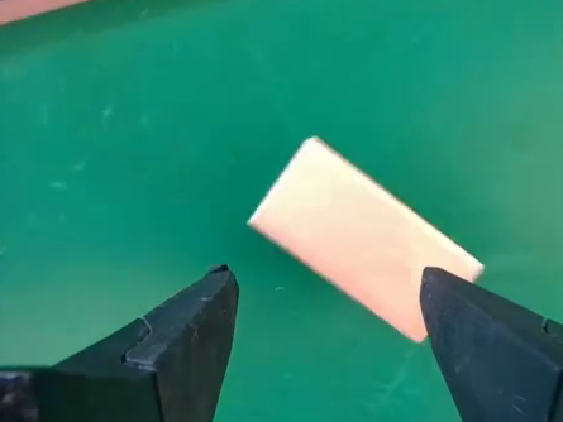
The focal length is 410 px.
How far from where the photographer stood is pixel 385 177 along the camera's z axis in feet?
0.48

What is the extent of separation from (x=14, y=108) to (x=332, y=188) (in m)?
0.12

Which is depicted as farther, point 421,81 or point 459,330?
point 421,81

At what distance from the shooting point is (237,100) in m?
0.15

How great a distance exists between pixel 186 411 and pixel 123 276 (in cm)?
10.0

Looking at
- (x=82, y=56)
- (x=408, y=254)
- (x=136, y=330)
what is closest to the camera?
(x=136, y=330)

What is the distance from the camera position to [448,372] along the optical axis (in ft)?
0.29

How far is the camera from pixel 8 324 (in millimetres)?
166

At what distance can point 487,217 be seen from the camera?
0.14 m

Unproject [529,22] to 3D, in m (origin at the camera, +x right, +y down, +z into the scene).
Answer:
(0.084, -0.064, 0.136)

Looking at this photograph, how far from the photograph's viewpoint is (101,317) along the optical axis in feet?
0.53

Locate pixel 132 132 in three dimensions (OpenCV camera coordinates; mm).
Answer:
(-55, -29, 153)

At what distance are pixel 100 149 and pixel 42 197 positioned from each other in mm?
30

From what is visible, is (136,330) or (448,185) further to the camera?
(448,185)

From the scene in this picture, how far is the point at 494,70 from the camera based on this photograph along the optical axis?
0.14 meters

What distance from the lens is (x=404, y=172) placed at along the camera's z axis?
14.6 centimetres

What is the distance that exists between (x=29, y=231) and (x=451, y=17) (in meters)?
0.17

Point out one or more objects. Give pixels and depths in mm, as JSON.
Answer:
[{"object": "pale tan block", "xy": [366, 254], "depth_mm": 124}]
